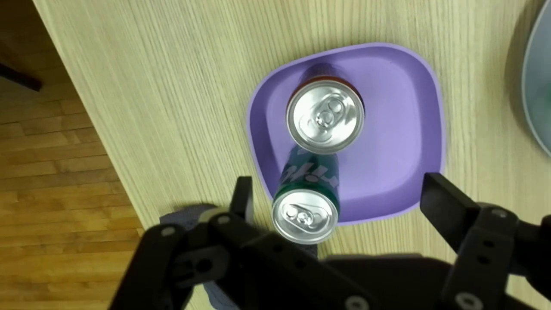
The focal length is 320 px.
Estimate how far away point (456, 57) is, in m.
0.292
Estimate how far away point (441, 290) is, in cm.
7.8
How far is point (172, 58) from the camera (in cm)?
32.7
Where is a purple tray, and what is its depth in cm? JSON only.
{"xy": [397, 151], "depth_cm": 33.2}
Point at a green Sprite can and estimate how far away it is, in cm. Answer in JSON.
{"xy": [304, 207], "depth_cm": 24.7}
